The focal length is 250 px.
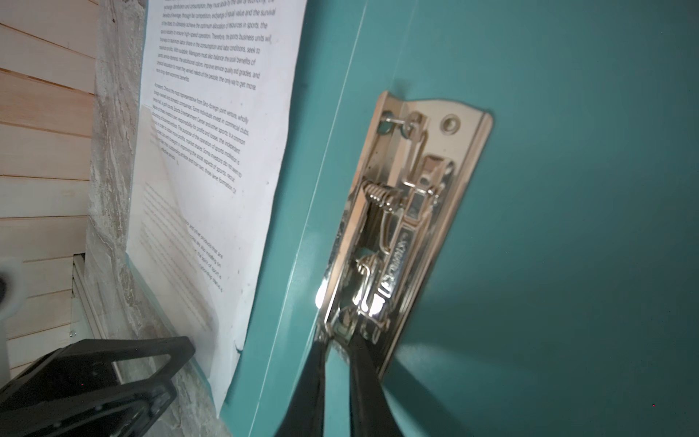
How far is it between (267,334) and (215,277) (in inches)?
2.18

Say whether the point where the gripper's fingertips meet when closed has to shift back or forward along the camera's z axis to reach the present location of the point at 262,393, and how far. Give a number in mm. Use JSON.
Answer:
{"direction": "forward", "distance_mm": 43}

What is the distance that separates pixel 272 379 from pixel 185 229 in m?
0.119

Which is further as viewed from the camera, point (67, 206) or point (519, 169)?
point (67, 206)

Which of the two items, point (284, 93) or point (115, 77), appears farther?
point (115, 77)

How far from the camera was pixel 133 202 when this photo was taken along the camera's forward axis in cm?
25.1

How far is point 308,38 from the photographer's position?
10.8 centimetres

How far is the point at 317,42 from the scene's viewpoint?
4.12 inches

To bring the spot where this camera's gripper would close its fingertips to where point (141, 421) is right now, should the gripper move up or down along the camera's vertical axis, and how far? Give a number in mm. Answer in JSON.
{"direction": "down", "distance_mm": 59}

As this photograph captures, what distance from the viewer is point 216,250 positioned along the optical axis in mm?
159

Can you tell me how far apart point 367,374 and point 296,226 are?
0.065m

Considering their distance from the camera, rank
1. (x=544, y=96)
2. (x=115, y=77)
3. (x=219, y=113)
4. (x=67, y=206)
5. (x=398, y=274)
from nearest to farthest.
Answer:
(x=544, y=96), (x=398, y=274), (x=219, y=113), (x=115, y=77), (x=67, y=206)

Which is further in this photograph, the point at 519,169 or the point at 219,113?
the point at 219,113

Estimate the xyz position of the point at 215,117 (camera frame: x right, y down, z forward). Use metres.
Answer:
(-0.074, -0.058, 0.156)

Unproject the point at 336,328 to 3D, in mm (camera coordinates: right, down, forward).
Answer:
(1, 44, 100)

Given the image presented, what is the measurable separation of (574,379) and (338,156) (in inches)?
3.73

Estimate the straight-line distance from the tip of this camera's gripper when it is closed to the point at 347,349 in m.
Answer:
0.007

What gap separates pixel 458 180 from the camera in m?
0.075

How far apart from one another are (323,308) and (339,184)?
0.161 ft

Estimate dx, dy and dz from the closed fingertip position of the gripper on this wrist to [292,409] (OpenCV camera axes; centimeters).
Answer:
(-0.9, -0.3, -3.1)

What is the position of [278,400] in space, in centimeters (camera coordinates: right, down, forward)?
(-2.9, 9.2, 13.0)

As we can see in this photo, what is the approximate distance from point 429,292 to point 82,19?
558mm

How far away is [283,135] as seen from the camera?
0.118 metres

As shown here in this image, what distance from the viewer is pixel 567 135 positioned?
61 millimetres

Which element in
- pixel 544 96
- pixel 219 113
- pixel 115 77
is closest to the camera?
pixel 544 96

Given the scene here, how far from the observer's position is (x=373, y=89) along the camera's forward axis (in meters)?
0.091

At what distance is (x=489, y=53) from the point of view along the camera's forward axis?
0.229 ft
